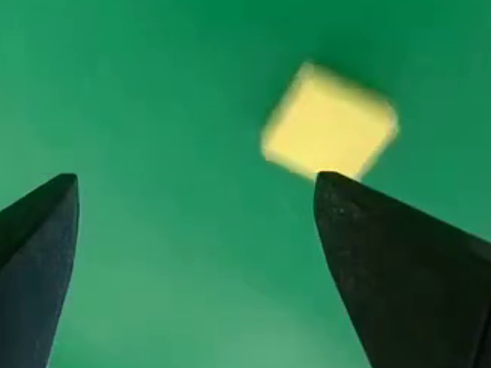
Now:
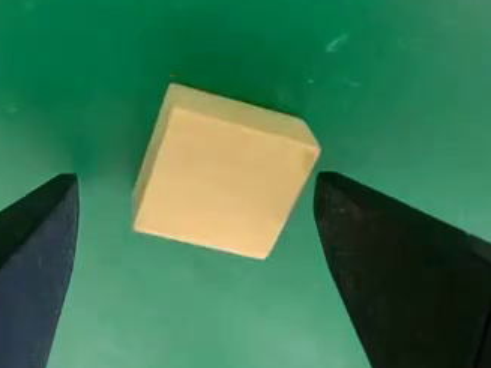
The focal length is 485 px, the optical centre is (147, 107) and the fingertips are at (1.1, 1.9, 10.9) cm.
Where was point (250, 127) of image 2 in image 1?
[349, 105]
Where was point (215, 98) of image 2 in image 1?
[334, 77]
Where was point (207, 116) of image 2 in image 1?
[323, 95]
